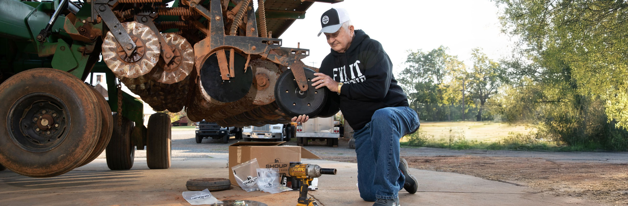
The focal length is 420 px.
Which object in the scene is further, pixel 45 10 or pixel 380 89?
pixel 45 10

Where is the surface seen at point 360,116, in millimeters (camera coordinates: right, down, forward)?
(361, 110, 3328)

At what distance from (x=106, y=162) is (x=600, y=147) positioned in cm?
1675

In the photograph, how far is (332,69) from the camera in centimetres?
346

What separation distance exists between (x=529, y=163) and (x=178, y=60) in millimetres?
7995

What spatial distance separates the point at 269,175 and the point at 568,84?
55.0ft

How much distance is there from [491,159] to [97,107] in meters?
9.20

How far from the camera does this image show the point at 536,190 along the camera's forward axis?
4.23 meters

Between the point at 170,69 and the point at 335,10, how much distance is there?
1439 millimetres

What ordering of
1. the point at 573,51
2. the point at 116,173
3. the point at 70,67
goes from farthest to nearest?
the point at 573,51 > the point at 116,173 > the point at 70,67

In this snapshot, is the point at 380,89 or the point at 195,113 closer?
the point at 380,89

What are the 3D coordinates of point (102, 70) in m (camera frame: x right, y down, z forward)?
(-2.80, -0.43, 5.62)

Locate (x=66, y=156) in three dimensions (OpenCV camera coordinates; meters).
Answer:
(-1.83, 0.39, 3.15)

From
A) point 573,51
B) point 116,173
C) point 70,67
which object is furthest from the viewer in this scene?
point 573,51

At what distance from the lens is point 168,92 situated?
5.14m

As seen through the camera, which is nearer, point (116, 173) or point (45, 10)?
point (45, 10)

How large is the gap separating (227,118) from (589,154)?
12.7m

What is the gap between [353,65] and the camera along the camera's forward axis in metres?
3.22

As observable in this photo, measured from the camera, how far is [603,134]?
1611cm

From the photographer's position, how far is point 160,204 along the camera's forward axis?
3105 mm

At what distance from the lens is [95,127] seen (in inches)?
126

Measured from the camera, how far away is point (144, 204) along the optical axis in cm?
309

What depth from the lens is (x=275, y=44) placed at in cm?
352
